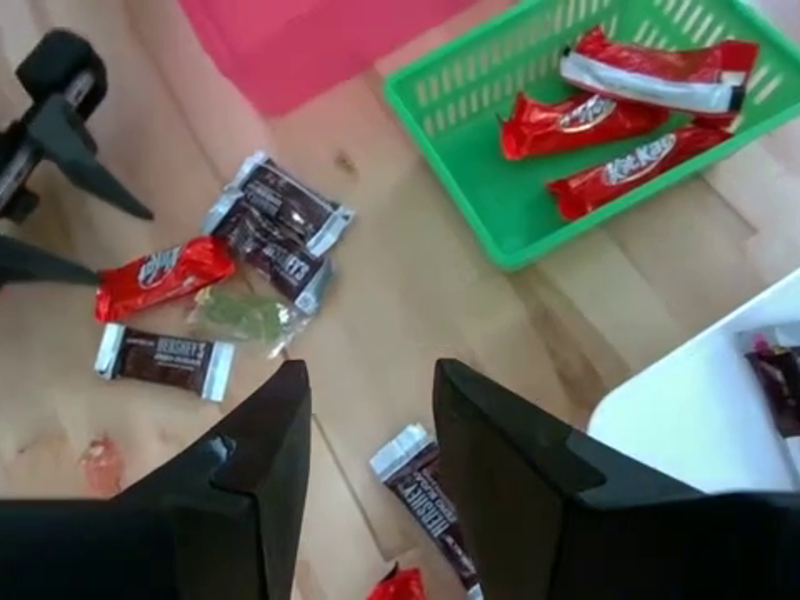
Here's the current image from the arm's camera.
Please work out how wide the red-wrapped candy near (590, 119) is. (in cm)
2.6
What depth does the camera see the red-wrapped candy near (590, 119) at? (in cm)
27.3
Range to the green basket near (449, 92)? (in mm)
279
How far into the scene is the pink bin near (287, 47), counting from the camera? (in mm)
291
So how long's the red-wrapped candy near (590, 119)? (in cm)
7.9
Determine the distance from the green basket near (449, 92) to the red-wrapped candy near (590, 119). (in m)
0.072
